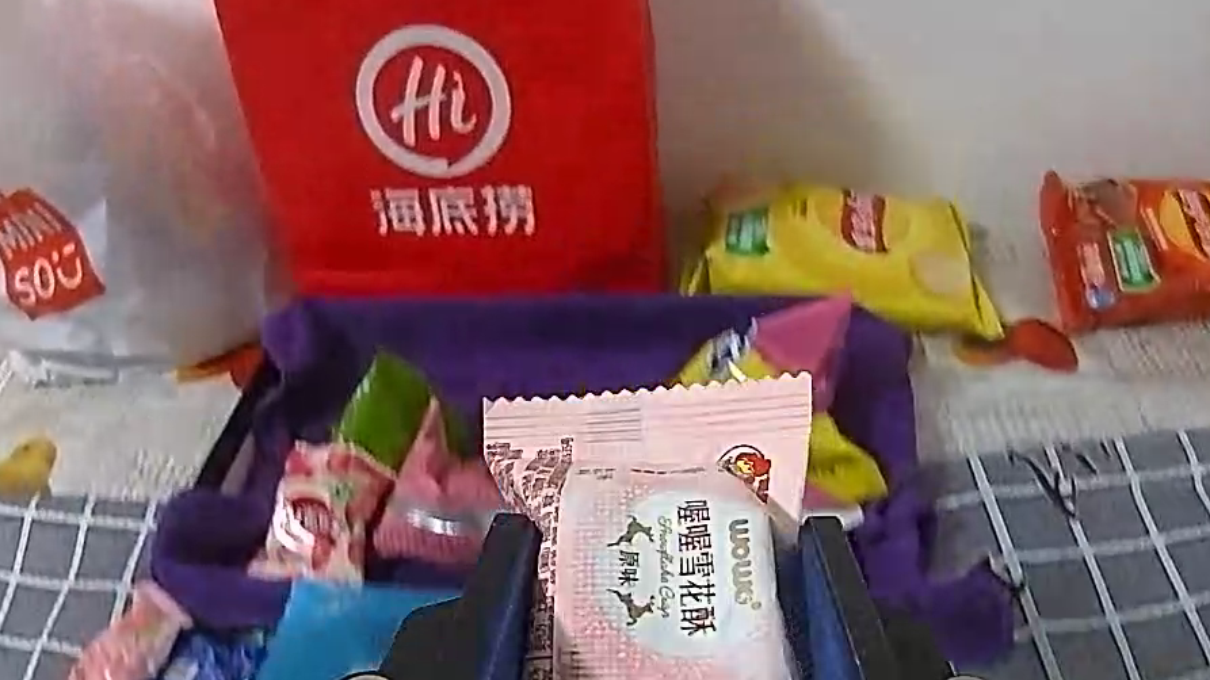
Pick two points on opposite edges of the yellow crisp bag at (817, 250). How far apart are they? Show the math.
True size ≈ 16.2 cm
Endpoints: (709, 237), (975, 271)
Apparent size = √((975 − 709)² + (271 − 237)²) = 268 px
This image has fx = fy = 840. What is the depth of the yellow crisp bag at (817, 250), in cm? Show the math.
Distance from the camera = focal length × true size ÷ apparent size = 840 × 16.2 ÷ 268 = 50.8 cm
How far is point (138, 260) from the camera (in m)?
0.412
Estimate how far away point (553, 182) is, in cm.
42.5
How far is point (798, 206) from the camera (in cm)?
50.4
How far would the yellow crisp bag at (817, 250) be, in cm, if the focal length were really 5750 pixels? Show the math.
Distance from the camera = focal length × true size ÷ apparent size = 5750 × 16.2 ÷ 268 = 347.6 cm
